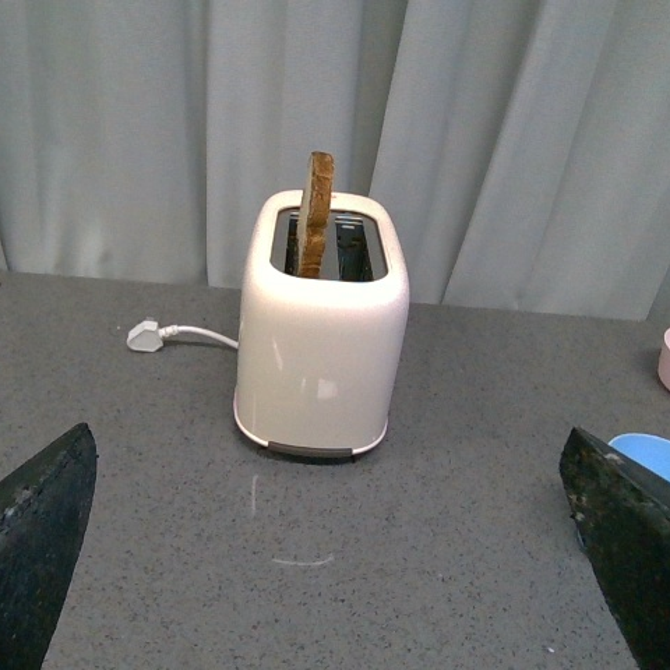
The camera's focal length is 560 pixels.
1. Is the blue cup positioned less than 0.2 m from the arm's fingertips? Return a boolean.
False
